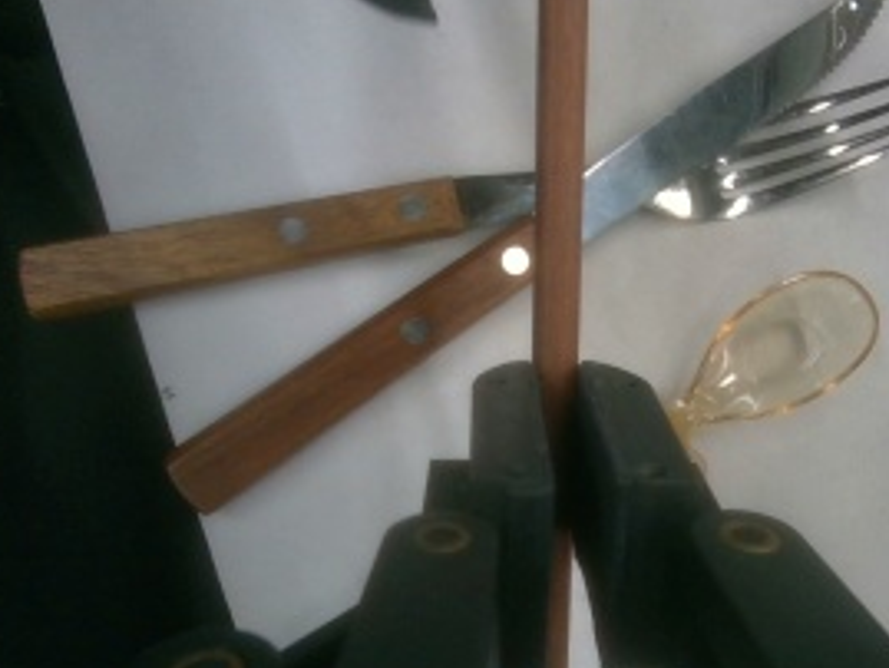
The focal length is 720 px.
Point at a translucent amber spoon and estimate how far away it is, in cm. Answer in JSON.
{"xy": [798, 338], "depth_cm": 17.6}
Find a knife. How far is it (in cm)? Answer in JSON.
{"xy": [242, 444], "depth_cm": 15.3}
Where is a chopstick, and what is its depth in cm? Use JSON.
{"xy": [563, 14], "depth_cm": 8.9}
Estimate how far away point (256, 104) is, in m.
0.170
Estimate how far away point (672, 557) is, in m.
0.067
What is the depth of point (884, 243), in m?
0.179
